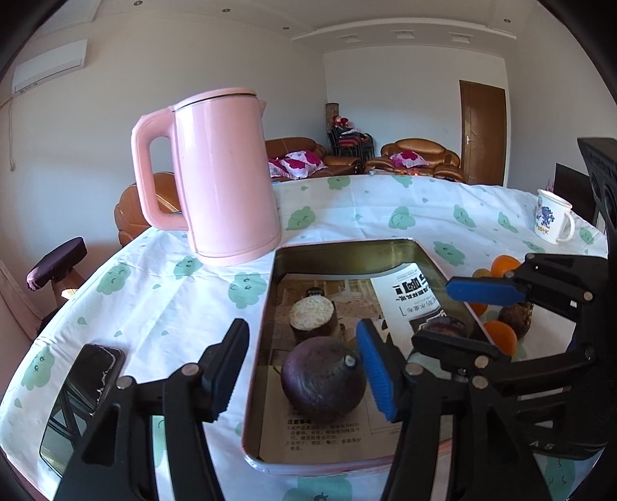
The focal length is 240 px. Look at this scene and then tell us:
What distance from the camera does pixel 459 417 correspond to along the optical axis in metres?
0.05

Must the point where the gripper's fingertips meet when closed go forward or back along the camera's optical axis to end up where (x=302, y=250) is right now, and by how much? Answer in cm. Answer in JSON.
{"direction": "forward", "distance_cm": 11.0}

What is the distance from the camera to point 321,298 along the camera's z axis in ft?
0.58

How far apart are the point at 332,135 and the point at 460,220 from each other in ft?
13.08

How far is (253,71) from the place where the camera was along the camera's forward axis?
7.757ft

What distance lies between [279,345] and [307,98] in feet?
14.24

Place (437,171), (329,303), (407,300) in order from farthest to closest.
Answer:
(437,171)
(407,300)
(329,303)

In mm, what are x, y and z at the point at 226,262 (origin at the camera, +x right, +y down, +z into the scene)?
(-100, -2, 302)

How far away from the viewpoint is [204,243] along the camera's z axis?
297 mm

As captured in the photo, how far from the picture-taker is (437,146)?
2.94 meters

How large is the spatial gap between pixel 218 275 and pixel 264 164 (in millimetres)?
160

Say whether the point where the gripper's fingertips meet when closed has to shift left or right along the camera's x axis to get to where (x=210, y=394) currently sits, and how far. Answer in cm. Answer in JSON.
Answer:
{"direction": "left", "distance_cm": 3.1}

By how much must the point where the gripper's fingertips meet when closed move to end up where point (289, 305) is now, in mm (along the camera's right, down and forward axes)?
(-12, 6, 93)

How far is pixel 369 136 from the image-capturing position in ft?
12.04

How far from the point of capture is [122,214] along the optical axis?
1350 millimetres

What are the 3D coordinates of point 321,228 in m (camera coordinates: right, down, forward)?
(0.030, -0.055, 0.368)

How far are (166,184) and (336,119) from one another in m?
3.63

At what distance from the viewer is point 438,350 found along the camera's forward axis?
0.11m

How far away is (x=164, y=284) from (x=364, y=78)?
4.74m

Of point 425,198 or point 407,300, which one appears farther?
point 425,198

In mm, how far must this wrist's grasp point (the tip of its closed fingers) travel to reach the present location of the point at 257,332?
87

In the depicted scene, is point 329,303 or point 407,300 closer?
point 329,303

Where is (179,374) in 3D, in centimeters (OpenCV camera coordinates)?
(-4.4, 4.0, 7.0)

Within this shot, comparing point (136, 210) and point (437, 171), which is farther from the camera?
point (437, 171)

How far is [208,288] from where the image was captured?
0.26m

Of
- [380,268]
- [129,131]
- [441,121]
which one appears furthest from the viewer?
[441,121]

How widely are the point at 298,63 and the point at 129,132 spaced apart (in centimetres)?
304.2
